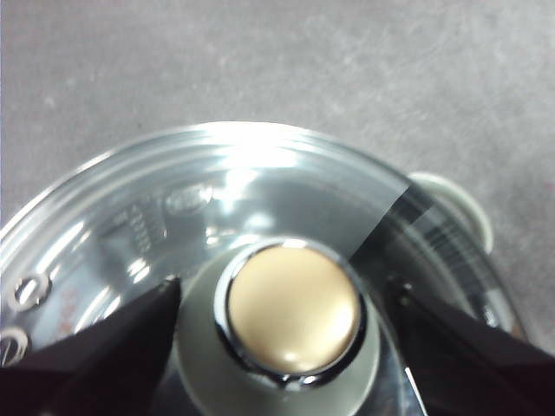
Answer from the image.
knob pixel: column 294, row 315
